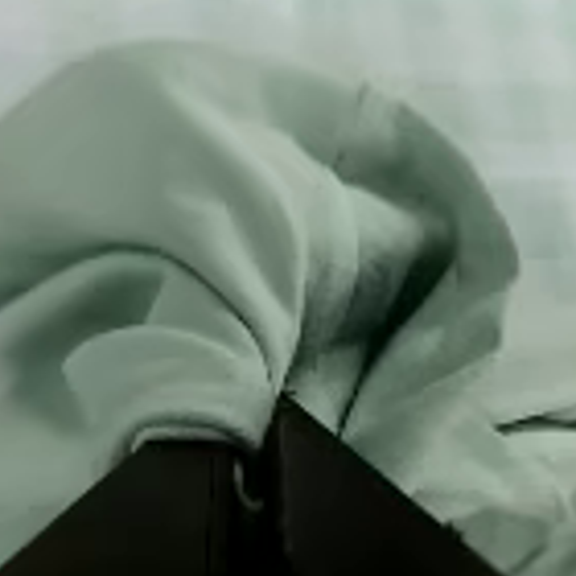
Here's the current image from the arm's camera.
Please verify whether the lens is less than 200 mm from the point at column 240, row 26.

nope

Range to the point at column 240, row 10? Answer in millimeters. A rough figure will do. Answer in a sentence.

In camera coordinates, the point at column 240, row 10 has a depth of 516 mm.

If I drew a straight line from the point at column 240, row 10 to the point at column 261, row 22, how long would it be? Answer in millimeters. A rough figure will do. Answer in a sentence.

The point at column 261, row 22 lies at a distance from the point at column 240, row 10 of about 13 mm.

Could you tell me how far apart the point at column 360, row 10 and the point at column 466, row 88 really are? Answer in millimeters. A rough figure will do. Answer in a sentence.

The Euclidean distance from the point at column 360, row 10 to the point at column 466, row 88 measures 85 mm.

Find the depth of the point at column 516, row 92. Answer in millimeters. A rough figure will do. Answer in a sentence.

From where the picture was taken, the point at column 516, row 92 is about 626 mm away.

